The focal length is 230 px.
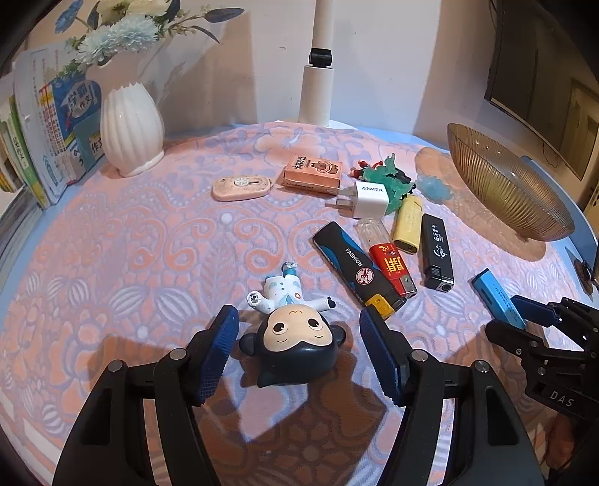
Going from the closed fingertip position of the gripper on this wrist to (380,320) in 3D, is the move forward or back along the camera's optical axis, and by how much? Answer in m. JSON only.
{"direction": "back", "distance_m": 0.034}

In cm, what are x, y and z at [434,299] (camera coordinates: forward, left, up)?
(14.4, -10.0, -3.6)

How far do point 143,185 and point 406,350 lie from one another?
28.3cm

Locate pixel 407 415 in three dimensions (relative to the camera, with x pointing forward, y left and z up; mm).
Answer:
(48, -32, -48)

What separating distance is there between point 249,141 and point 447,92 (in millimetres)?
450

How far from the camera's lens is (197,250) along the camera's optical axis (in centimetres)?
16.2

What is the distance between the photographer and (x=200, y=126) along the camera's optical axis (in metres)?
0.37

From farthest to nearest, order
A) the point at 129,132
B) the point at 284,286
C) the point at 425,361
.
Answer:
the point at 129,132 > the point at 284,286 > the point at 425,361

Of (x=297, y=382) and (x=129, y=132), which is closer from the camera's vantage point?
(x=297, y=382)

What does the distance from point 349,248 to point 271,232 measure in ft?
0.20

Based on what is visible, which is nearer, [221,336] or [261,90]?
[221,336]

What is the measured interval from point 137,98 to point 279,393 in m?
0.32

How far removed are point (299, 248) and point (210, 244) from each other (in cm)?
6.8

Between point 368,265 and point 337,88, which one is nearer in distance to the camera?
point 368,265

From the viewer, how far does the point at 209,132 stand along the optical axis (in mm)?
358

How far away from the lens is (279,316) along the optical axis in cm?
10.2

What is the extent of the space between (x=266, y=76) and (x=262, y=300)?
0.39 metres

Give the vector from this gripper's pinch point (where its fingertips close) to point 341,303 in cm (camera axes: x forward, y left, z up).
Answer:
(1.1, -2.9, 0.1)

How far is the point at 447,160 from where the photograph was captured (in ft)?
0.99

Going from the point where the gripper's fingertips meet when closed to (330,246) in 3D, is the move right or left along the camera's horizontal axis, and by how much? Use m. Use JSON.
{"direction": "right", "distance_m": 0.024}

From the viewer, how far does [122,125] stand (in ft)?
0.60

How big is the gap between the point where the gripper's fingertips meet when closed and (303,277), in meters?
0.03

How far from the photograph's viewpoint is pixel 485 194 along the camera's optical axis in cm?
19.9

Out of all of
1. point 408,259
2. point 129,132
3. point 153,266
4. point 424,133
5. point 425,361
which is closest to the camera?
point 425,361

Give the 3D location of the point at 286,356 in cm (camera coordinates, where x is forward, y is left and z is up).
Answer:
(9.0, 0.4, -4.5)

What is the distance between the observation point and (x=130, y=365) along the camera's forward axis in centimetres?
9.9

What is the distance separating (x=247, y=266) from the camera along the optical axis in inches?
6.15
